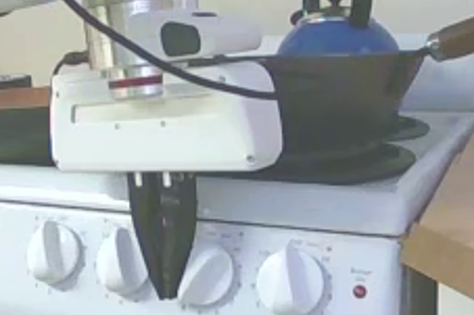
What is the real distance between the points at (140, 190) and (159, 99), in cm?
7.6
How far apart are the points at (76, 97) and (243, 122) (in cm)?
15.8
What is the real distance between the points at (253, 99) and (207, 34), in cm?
5.3
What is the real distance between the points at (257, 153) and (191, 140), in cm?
5.3
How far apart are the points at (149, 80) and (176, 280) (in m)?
0.152
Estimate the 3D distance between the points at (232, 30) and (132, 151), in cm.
12.3
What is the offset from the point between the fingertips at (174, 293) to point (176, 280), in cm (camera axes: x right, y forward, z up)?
0.1, -1.3, 1.2
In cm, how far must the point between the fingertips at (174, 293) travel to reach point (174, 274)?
2.4
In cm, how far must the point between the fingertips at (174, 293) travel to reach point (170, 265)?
2.8
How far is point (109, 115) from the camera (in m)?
0.628
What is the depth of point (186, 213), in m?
0.614
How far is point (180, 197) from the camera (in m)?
0.605
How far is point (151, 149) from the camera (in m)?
0.601
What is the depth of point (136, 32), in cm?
57.0
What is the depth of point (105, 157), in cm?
63.2
